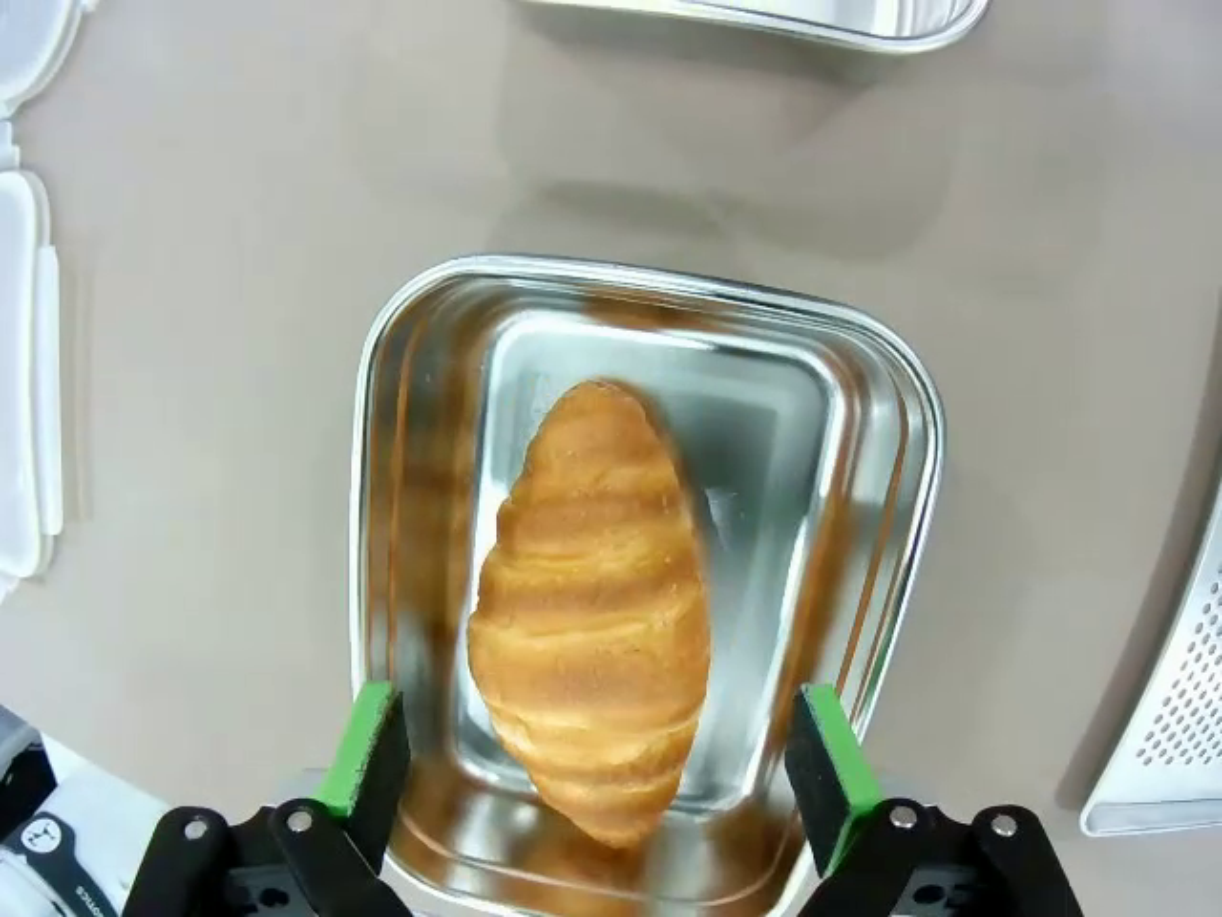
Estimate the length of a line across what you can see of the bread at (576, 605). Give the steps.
Actual size ≈ 6.3 cm
Opposite edges: (479, 581), (709, 638)
Size in pixels = √((709 − 479)² + (638 − 581)²) = 237 px
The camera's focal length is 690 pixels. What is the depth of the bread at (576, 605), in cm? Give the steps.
Depth = focal length × actual size / size in pixels = 690 × 6.3 / 237 = 18.3 cm
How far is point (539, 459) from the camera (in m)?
0.176
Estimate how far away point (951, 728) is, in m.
0.210
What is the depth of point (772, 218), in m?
0.174
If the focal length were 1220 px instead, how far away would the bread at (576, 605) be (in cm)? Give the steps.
Depth = focal length × actual size / size in pixels = 1220 × 6.3 / 237 = 32.4 cm
